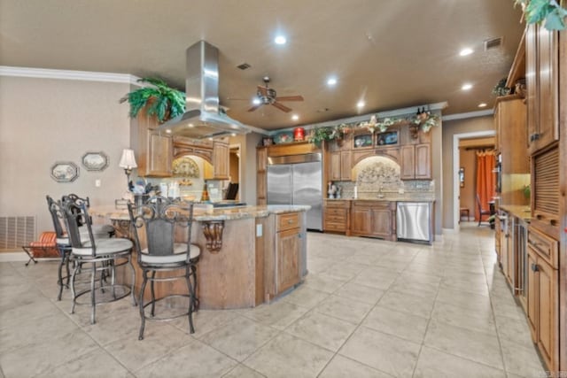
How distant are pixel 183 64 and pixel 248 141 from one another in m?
3.96

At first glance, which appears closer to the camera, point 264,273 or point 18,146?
point 264,273

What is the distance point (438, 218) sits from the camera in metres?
5.76

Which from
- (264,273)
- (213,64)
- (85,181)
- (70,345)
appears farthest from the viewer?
(85,181)

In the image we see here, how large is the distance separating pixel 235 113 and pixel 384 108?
3545 millimetres

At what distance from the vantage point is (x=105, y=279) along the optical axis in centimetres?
320

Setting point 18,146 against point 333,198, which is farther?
point 333,198

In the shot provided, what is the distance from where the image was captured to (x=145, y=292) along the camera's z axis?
101 inches

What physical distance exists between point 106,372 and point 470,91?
21.1 feet

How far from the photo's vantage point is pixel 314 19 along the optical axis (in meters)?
2.86

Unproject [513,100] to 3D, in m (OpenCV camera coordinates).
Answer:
(2.88, -1.11, 3.24)

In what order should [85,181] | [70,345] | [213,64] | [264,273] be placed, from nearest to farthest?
1. [70,345]
2. [264,273]
3. [213,64]
4. [85,181]

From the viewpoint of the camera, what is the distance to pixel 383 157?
20.4 ft

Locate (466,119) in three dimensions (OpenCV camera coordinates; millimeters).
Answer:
(4458, -1705, 6312)

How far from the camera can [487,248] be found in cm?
487

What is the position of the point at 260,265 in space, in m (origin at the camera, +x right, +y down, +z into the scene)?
(-0.23, 0.74, 2.52)

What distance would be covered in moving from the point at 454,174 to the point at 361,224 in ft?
9.11

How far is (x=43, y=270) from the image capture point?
3564 millimetres

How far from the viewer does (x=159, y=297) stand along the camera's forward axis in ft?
8.16

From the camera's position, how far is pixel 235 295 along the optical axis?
2.42 metres

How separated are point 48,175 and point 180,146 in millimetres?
2036

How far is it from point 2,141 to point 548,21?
6.14m
